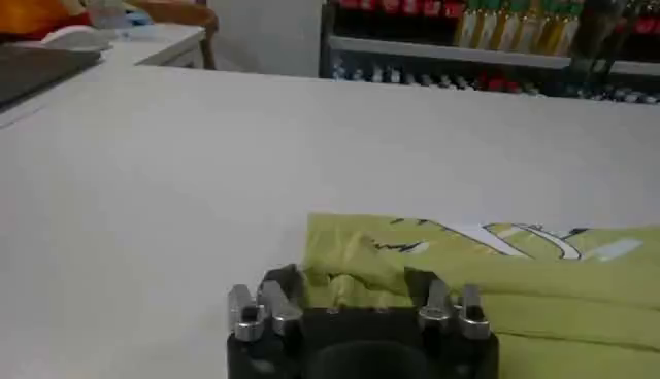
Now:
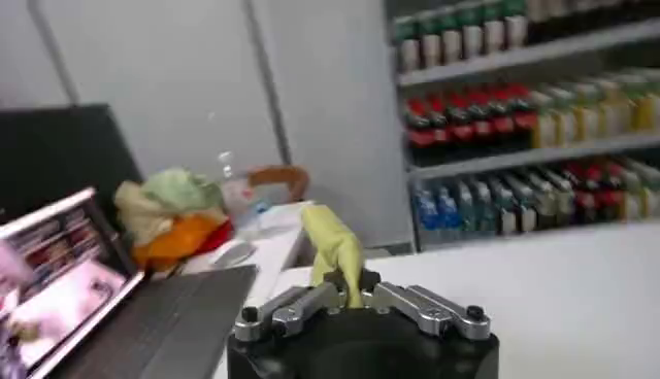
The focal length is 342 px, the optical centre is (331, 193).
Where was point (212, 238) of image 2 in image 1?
[57, 25]
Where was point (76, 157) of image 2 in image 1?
out of view
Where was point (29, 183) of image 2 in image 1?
out of view
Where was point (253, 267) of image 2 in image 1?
[95, 57]
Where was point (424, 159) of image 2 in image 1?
[344, 28]
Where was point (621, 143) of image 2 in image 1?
[526, 59]
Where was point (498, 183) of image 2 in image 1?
[411, 77]
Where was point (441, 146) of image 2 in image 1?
[365, 16]
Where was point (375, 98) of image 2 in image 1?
out of view
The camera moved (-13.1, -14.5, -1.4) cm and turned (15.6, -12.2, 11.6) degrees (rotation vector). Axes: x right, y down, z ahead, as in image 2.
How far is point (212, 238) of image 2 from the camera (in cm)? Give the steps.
In image 1: (57, 25)
Lens distortion: small
Without the rotation = (57, 25) rotated by (-15.6, 12.2, -11.6) degrees = (159, 182)
Parallax in y = 182 - 238 = -56 px
Pixels from centre = 182 - 193 = -11 px
Depth = (focal length · move down - pixels from centre · move ahead) / parallax = (342 · (-14.5) - (-11) · (-1.4)) / (-56) = (-4959 - 15.4) / (-56) = -4974.4 / (-56) = 88.8 cm
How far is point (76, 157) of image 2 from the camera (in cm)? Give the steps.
In image 1: out of view, so can't triangulate
Depth by eye ≈ 79.2 cm
